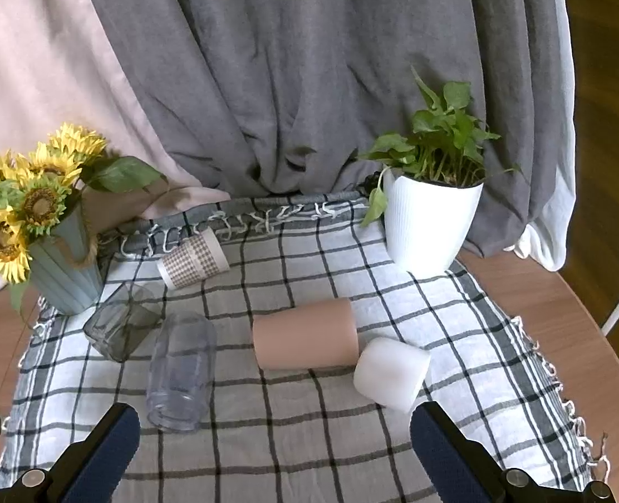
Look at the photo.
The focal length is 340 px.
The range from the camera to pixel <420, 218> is 43 cm.
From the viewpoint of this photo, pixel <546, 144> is 41 cm away.
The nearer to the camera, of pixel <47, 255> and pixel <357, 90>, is pixel <47, 255>.
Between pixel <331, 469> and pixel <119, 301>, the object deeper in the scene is pixel <119, 301>.
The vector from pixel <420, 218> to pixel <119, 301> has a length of 41 cm.
